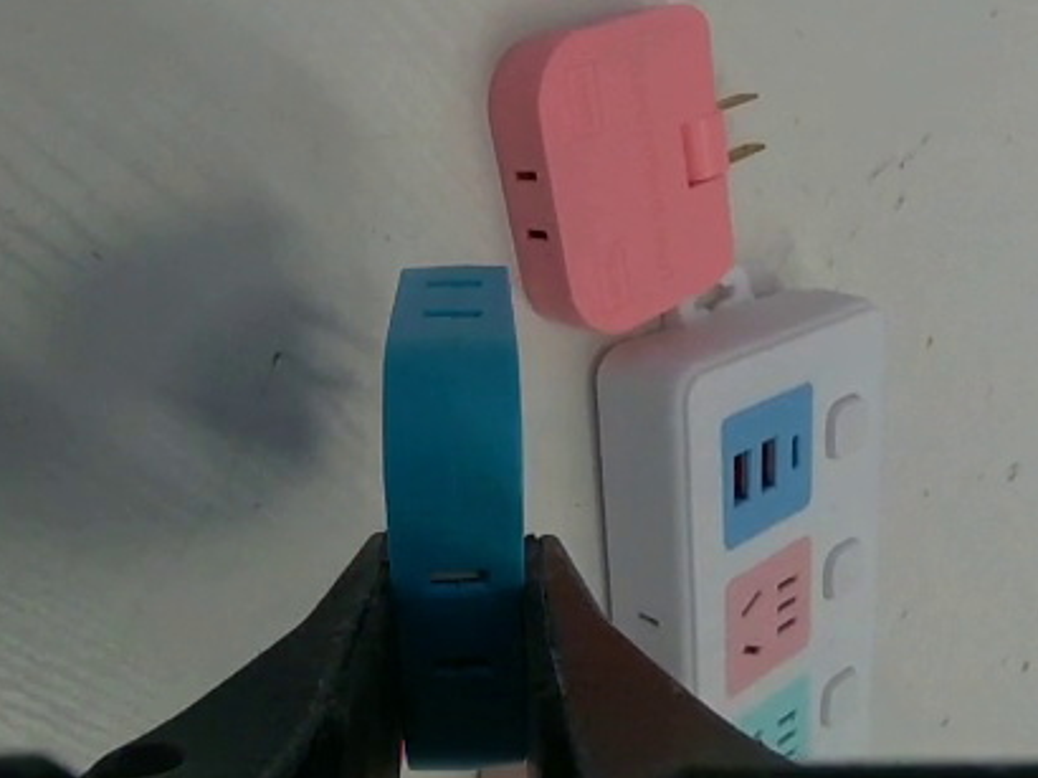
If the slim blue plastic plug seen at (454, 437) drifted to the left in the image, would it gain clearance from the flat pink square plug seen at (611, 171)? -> yes
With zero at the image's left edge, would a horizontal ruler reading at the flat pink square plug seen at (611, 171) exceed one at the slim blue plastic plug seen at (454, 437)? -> yes
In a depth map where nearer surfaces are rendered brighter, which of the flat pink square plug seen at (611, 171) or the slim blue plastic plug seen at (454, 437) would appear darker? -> the flat pink square plug
